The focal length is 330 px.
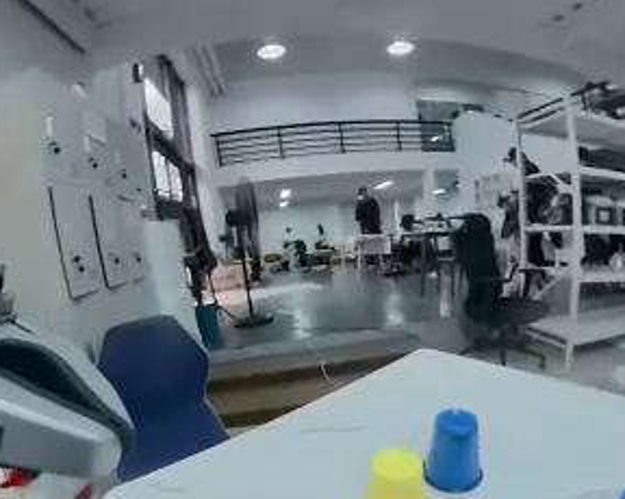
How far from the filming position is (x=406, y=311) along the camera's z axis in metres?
3.17

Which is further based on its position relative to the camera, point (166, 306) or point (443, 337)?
point (443, 337)

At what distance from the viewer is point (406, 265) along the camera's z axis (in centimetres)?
514.8

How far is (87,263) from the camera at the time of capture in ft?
4.01

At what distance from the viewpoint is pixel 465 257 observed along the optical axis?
7.942ft

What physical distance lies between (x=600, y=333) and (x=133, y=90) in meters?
4.91

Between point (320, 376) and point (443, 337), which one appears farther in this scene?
point (443, 337)

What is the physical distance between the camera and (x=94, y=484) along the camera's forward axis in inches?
37.58

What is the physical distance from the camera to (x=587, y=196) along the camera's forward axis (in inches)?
89.69

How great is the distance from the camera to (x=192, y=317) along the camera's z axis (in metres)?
2.42

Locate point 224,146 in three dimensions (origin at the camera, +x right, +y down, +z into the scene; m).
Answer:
(-1.502, -1.830, 5.749)

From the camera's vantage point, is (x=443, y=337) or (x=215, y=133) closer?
(x=443, y=337)

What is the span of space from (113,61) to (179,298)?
6.453 ft

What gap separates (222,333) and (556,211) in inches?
122.02

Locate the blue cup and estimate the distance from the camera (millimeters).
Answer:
[454,450], 283 millimeters

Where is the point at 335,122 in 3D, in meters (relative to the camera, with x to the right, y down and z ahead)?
(0.385, -2.199, 5.749)

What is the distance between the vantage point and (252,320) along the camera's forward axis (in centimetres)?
328.6

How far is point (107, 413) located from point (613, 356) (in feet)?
10.47
